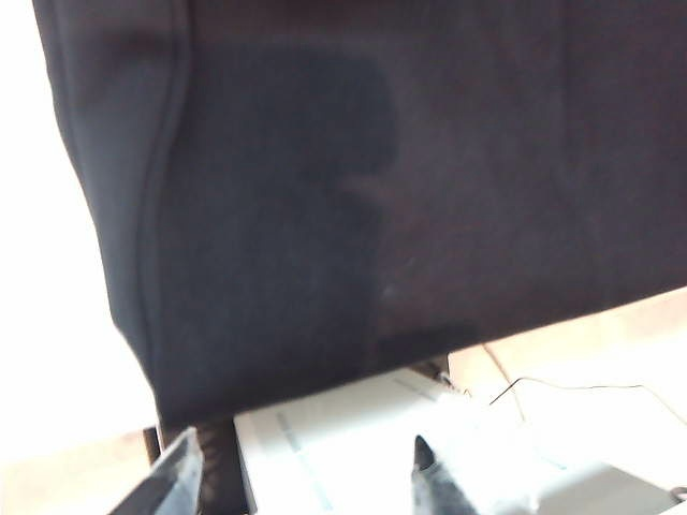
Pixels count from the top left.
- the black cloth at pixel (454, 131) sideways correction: 0.04 m right
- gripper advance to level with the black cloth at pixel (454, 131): 0.08 m
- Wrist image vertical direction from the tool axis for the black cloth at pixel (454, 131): Up
